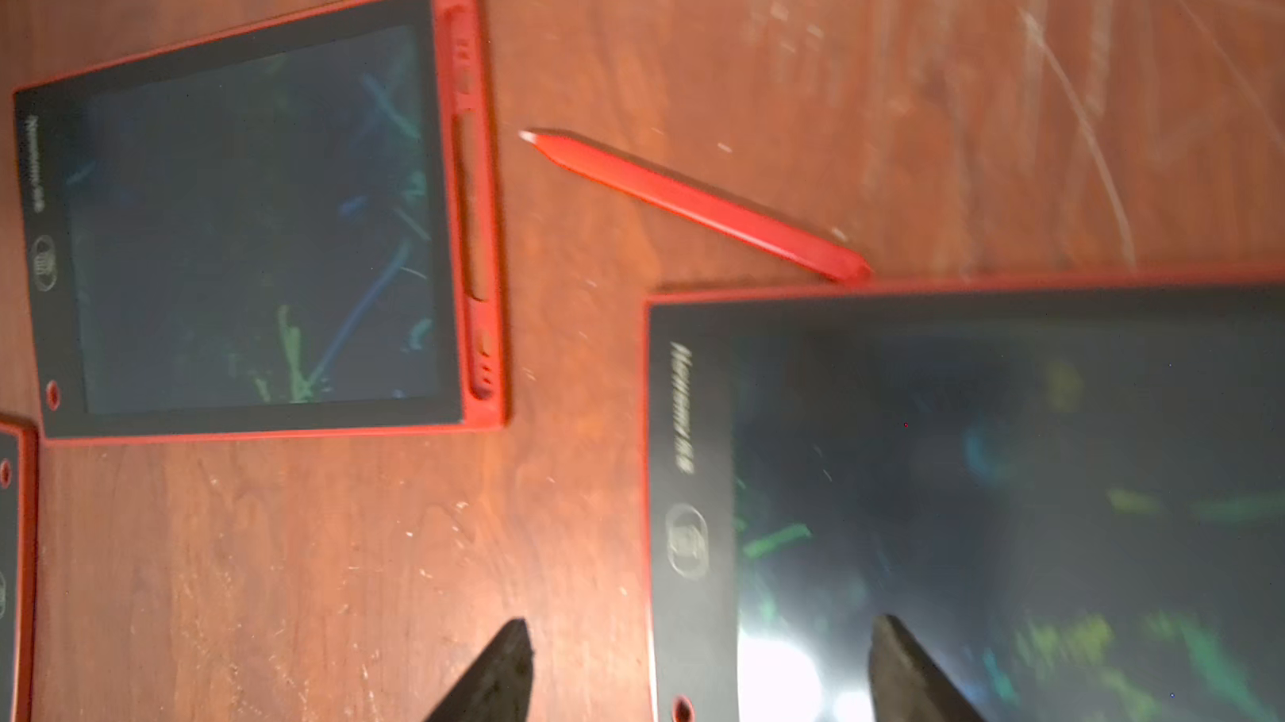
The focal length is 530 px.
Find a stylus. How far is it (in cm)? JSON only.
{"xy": [769, 234], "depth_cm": 15.7}
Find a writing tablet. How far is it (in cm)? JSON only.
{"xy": [262, 218], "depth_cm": 19.6}
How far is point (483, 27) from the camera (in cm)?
17.5
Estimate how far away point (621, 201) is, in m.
0.168
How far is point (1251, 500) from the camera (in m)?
0.135
